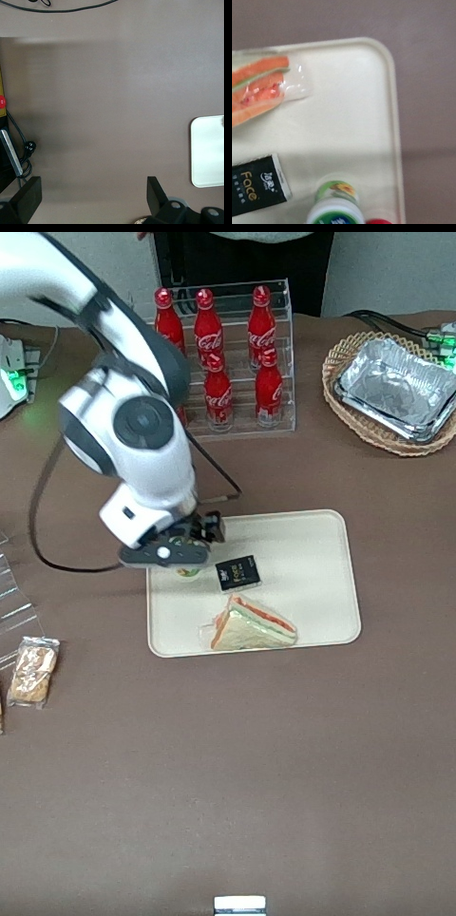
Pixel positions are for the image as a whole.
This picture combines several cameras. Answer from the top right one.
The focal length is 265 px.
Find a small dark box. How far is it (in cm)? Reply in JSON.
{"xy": [250, 184], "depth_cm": 28.0}
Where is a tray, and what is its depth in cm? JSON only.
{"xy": [348, 101], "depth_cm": 29.7}
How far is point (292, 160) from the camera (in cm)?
30.7
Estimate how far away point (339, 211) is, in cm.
22.8
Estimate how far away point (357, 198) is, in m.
0.312
